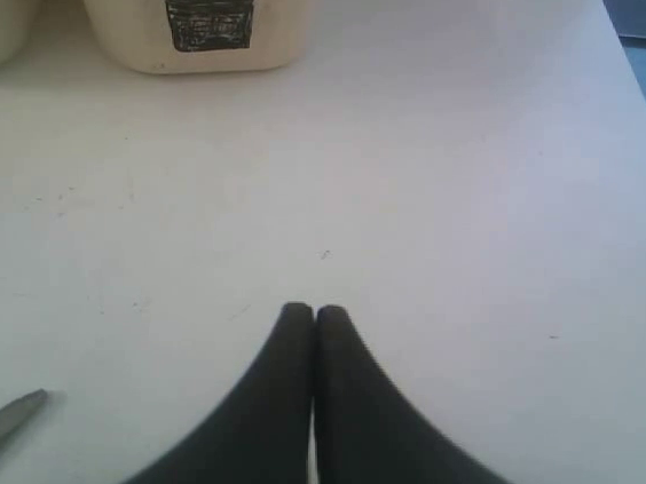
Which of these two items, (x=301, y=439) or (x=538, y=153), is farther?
(x=538, y=153)

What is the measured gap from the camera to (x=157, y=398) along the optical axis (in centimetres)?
29.9

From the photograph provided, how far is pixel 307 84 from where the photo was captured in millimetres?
443

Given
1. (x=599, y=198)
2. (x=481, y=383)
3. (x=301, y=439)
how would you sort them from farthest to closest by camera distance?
(x=599, y=198) > (x=481, y=383) > (x=301, y=439)

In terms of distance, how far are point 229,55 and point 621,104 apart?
12.68 inches

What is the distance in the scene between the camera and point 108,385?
30.0 centimetres

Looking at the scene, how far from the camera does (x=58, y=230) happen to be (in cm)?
34.3

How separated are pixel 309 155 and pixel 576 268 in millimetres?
197

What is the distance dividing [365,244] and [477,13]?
28.2cm

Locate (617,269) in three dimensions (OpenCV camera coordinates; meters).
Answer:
(0.196, 0.018, 0.381)

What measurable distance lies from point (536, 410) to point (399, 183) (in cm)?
16.9

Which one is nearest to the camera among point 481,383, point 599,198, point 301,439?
point 301,439

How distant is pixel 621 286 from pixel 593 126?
5.71 inches

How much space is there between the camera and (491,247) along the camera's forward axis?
0.380 metres

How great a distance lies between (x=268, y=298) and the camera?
0.334 m

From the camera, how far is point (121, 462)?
28.3 cm

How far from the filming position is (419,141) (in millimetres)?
425

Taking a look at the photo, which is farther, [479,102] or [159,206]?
[479,102]

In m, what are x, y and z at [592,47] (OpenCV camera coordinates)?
(0.242, -0.175, 0.502)

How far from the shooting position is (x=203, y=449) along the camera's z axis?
2.83 inches

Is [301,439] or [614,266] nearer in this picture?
[301,439]

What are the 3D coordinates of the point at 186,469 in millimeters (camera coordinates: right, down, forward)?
(-15, 26, 66)

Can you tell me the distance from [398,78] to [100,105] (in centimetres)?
23.3
